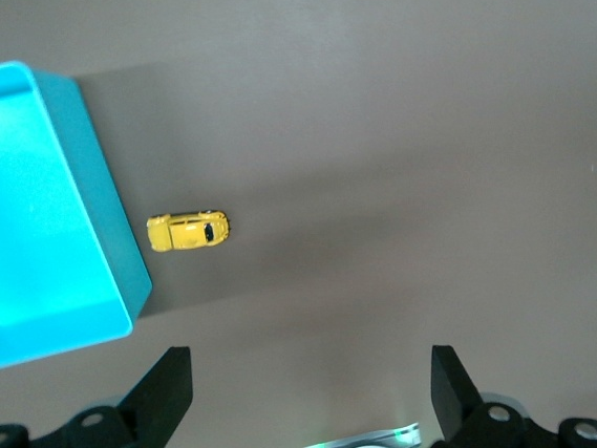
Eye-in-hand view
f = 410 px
How far is the yellow beetle car near (206, 228) from where the fingertips are? 386 millimetres.
